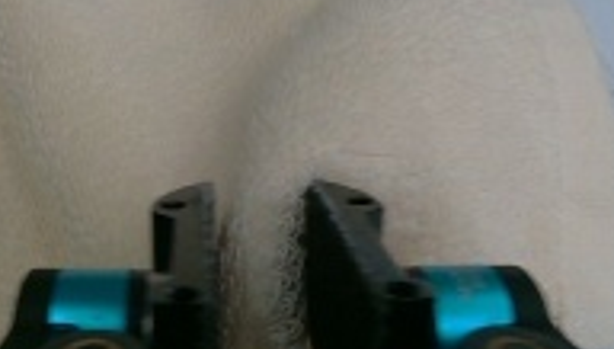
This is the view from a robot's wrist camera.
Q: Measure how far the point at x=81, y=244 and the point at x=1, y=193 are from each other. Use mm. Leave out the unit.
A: 30
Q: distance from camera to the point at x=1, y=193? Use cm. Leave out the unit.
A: 16.2
